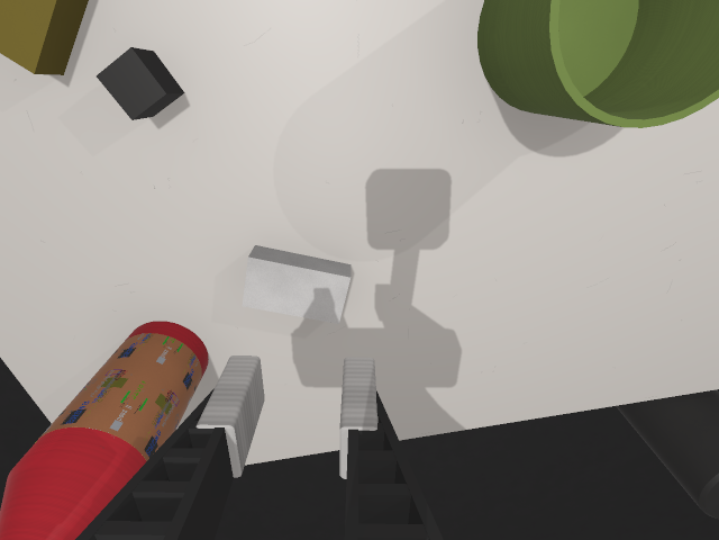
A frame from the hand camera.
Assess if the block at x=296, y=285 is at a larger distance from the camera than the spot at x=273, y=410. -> No.
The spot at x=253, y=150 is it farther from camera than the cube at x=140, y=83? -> Yes.
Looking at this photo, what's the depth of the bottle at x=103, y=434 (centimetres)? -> 18.8 cm.
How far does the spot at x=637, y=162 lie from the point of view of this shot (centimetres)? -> 23.0 cm.
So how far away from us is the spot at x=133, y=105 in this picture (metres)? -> 0.189 m.
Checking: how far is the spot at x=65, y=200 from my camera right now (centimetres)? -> 23.2 cm.
